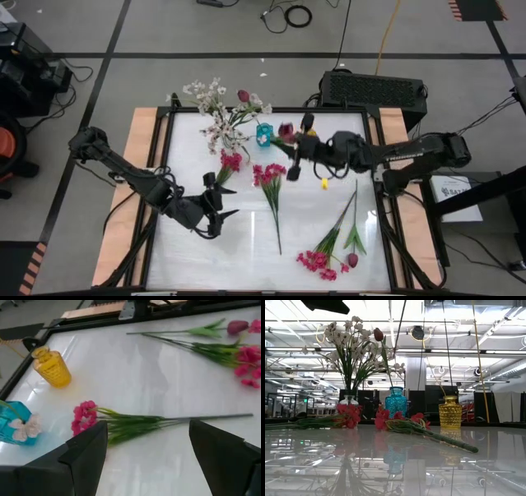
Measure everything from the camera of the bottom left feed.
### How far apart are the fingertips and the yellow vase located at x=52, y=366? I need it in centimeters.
40.1 centimeters

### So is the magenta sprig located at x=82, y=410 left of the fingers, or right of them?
Left

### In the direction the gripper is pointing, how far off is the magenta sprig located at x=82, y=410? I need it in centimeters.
25.3 centimeters

